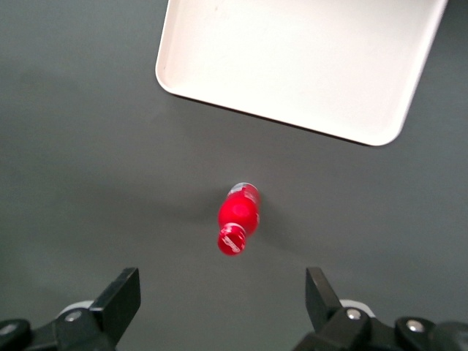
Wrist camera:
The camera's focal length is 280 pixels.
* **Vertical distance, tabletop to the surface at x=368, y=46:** 0 mm
